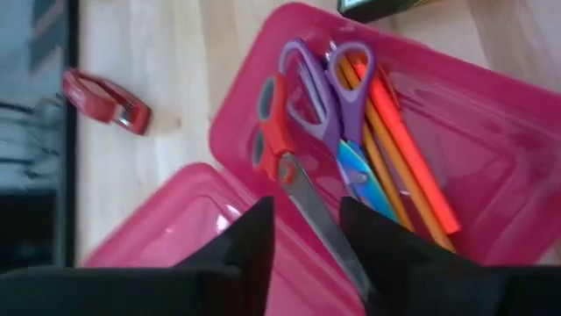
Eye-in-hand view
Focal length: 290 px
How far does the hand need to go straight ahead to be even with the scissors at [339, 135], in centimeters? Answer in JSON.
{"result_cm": 9.5}
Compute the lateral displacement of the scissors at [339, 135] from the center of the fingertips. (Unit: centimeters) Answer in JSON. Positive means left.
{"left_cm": -2.9}
